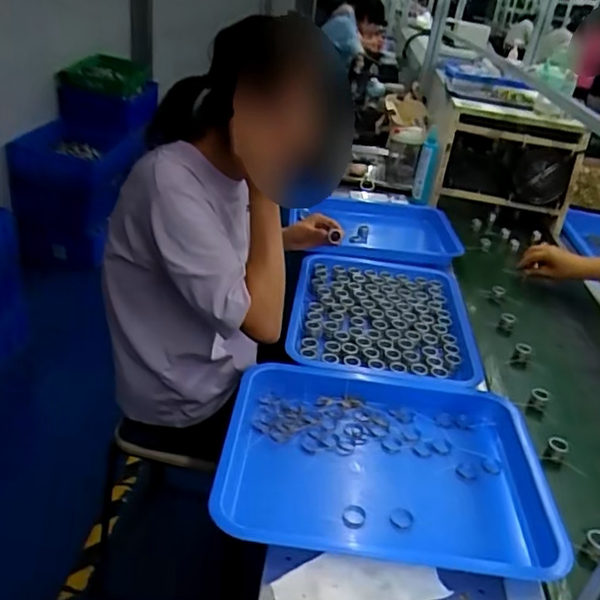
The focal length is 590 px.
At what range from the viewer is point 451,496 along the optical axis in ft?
2.251

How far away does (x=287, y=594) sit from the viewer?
21.40 inches

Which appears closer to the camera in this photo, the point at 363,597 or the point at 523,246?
the point at 363,597

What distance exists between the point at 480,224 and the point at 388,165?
43.9 cm

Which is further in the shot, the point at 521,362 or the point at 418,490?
the point at 521,362

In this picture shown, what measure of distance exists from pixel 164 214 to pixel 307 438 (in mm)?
379

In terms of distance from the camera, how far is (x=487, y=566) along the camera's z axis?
1.908 ft

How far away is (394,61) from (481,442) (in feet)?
7.196

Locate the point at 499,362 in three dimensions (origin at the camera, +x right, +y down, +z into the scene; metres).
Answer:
(0.325, 0.102, 0.957)

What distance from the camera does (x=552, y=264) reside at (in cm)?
116.8

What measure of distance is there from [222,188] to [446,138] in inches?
27.27

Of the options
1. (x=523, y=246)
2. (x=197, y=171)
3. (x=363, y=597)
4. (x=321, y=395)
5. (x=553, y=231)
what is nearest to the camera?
(x=363, y=597)

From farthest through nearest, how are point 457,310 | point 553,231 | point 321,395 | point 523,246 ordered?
point 553,231, point 523,246, point 457,310, point 321,395

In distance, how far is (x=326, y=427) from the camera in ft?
2.467

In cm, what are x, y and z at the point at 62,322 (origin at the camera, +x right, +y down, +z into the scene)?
(-80.1, 7.7, 197.8)

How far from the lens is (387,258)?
3.907 feet

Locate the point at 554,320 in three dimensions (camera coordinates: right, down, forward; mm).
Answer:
(465, 37, 1070)

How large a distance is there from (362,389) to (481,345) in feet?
0.971

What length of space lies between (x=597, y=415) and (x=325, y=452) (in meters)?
0.419

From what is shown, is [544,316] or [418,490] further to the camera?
[544,316]

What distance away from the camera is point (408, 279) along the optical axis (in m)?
1.083

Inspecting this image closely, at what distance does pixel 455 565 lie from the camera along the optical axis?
0.587 meters

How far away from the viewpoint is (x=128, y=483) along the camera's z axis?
1469 mm
